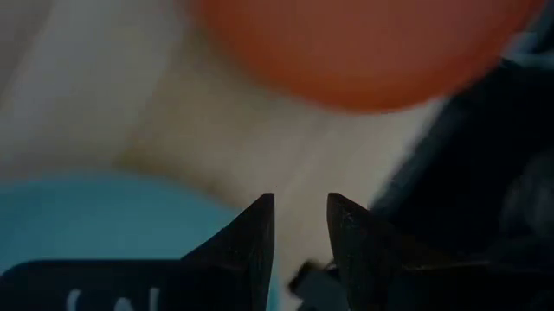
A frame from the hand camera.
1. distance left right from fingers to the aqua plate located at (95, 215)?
100 millimetres left
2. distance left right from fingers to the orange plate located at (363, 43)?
32 millimetres right
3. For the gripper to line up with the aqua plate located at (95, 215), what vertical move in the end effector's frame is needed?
17 millimetres down
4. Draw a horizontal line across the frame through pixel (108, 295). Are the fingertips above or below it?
above
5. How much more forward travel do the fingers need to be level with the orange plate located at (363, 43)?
56 millimetres
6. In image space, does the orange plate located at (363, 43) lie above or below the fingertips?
above
